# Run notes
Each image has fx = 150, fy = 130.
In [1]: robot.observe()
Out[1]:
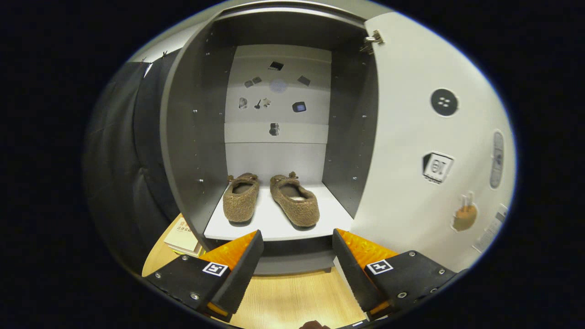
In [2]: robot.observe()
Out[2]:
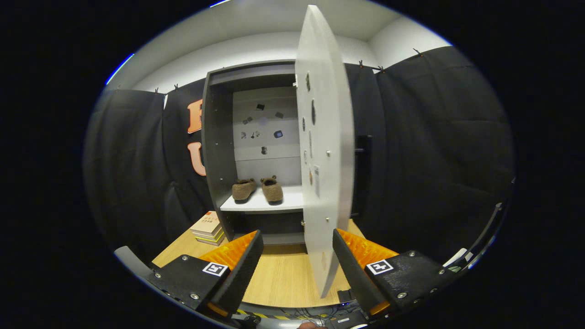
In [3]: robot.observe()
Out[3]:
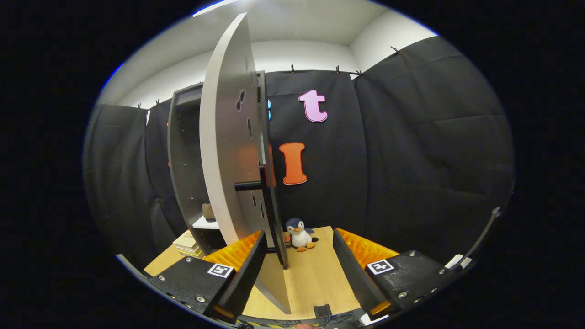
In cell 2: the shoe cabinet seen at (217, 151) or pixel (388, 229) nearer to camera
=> That's the shoe cabinet seen at (217, 151).
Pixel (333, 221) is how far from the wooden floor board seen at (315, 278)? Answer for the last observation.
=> About 54.3 cm apart.
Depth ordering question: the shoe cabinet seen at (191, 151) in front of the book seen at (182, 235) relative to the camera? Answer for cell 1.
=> Yep.
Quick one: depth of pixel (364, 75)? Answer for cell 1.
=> I'd estimate 23.1 cm.
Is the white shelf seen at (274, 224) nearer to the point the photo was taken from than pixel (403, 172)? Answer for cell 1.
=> Nope.
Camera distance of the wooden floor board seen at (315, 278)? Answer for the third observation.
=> Somewhere near 46.3 cm.
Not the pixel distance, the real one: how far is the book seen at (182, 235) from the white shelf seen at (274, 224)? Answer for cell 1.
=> Somewhere around 42.7 cm.
